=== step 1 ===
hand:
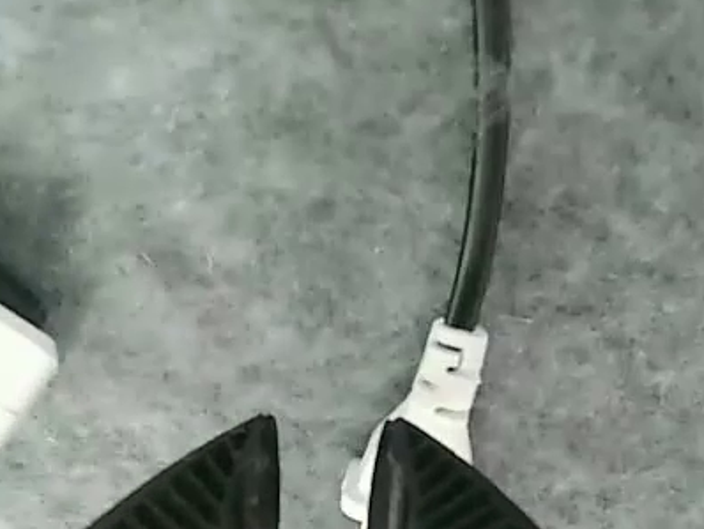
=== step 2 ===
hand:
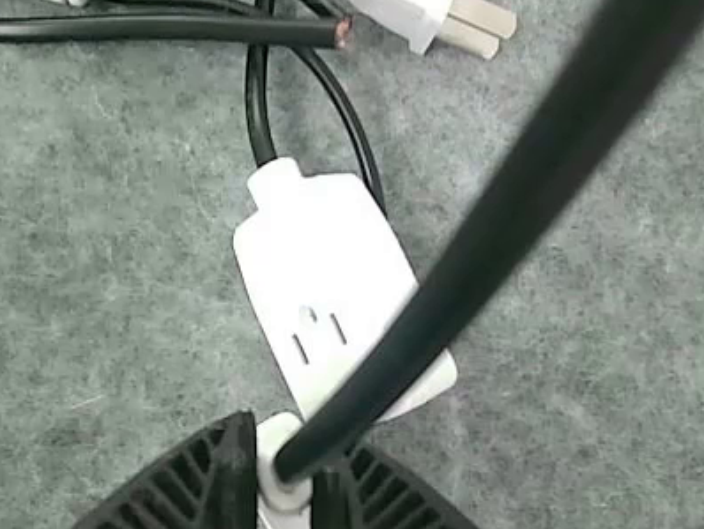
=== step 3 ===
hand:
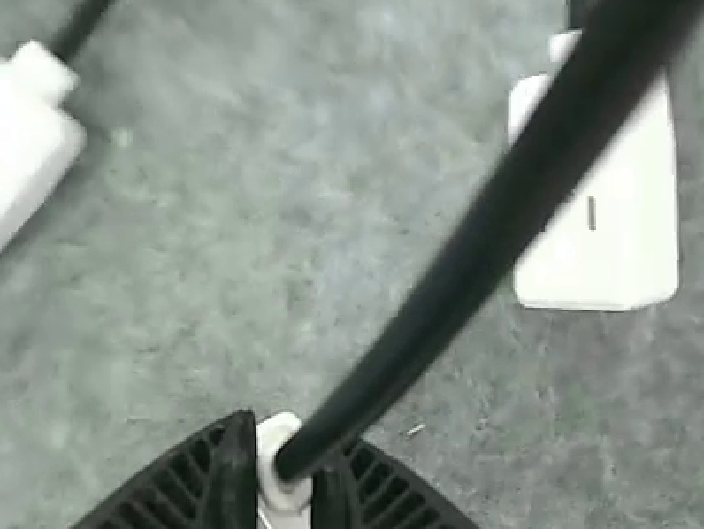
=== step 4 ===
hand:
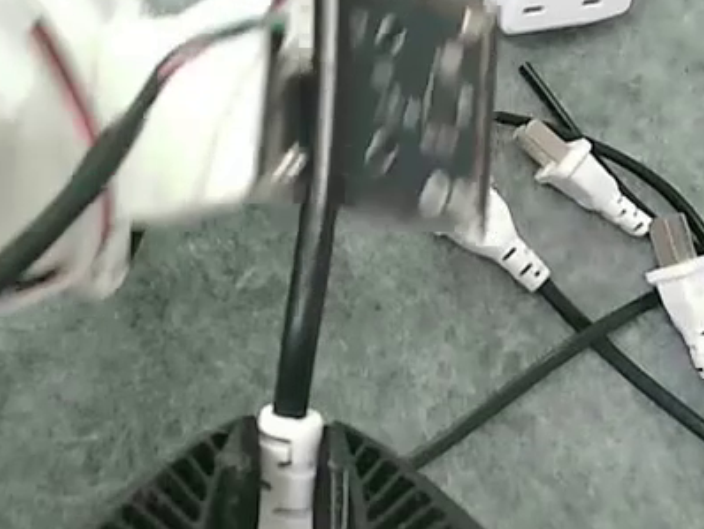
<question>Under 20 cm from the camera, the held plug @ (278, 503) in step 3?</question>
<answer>Yes.</answer>
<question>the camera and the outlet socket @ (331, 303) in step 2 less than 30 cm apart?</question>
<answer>Yes.</answer>
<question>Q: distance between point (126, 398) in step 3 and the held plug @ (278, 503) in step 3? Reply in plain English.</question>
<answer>Point (126, 398) in step 3 and the held plug @ (278, 503) in step 3 sit about 7.3 cm from each other.</answer>
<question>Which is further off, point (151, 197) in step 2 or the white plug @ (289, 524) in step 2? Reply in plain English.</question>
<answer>Depth comparison of point (151, 197) in step 2 and the white plug @ (289, 524) in step 2: the farther is point (151, 197) in step 2.</answer>
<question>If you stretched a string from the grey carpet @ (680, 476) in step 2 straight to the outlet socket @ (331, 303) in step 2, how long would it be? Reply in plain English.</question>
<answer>distance from the grey carpet @ (680, 476) in step 2 to the outlet socket @ (331, 303) in step 2 is roughly 9.4 cm</answer>
